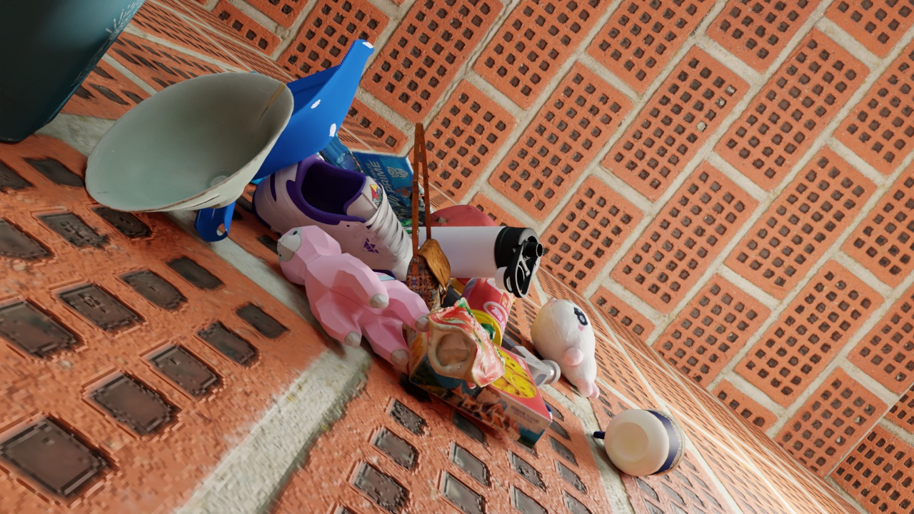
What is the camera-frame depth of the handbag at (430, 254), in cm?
67.5
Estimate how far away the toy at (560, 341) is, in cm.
109.0
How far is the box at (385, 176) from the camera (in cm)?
100.2
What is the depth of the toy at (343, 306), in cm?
61.5
